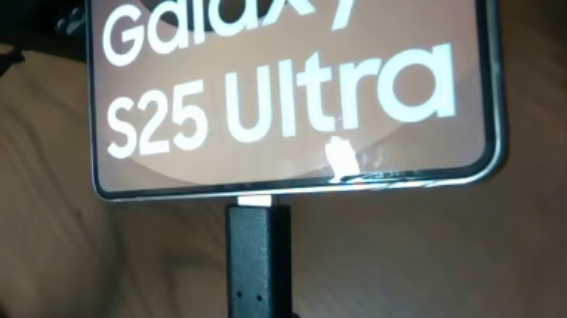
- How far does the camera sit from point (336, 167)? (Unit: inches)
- About 3in.
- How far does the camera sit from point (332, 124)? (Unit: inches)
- About 3in.
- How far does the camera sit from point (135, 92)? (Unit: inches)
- About 4in.
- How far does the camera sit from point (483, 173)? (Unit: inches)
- About 3in.
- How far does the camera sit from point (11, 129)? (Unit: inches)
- About 20in.
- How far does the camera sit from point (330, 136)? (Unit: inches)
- About 3in.
